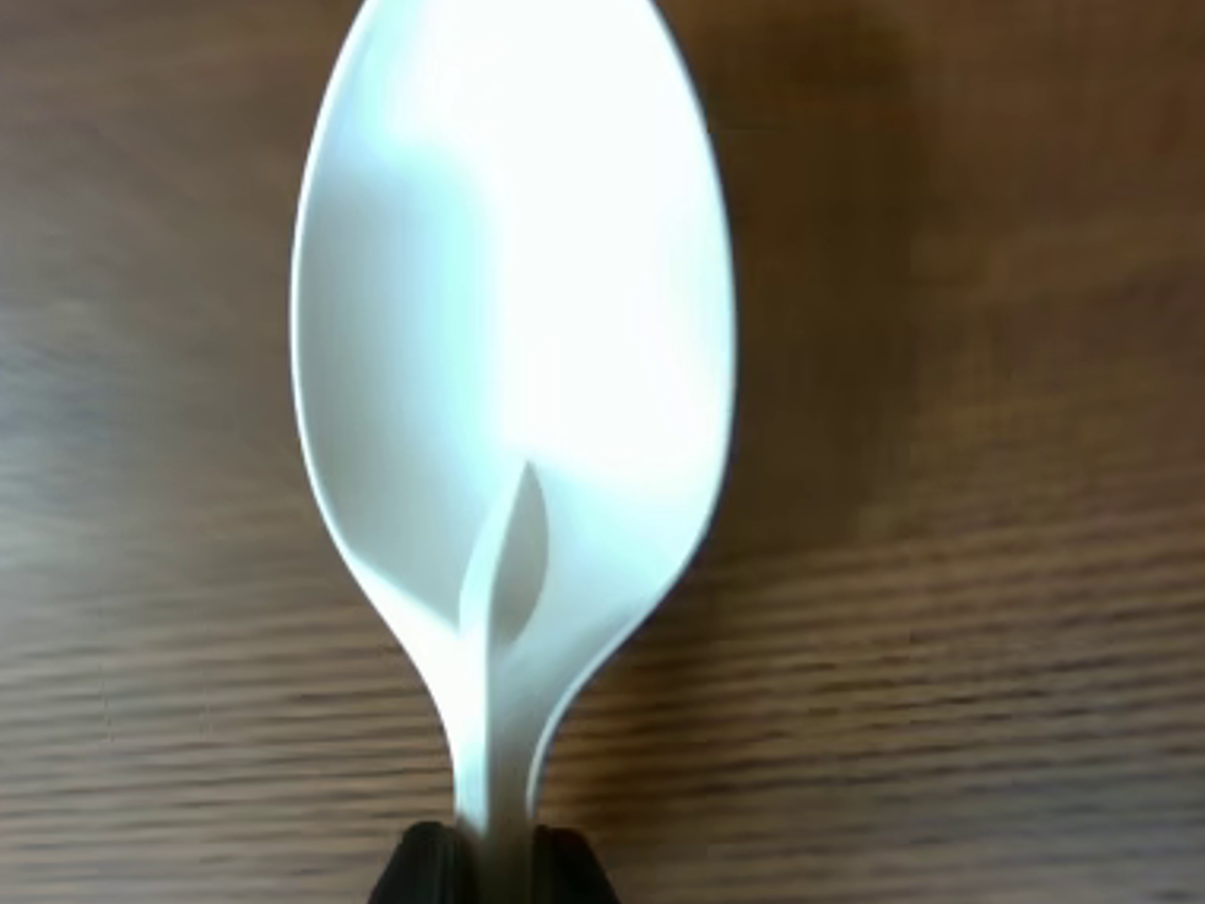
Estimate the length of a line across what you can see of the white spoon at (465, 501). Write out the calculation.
True size ≈ 3.5 cm
Opposite edges: (318, 501), (711, 501)
Size in the image = 711 − 318 = 393 px
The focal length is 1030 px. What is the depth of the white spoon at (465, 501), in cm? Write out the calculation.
Depth = focal length × true size / size in the image = 1030 × 3.5 / 393 = 9.2 cm
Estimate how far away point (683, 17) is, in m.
0.098
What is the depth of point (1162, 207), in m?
0.093
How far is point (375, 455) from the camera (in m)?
0.094
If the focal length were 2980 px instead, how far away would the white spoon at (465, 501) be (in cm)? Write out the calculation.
Depth = focal length × true size / size in the image = 2980 × 3.5 / 393 = 26.5 cm
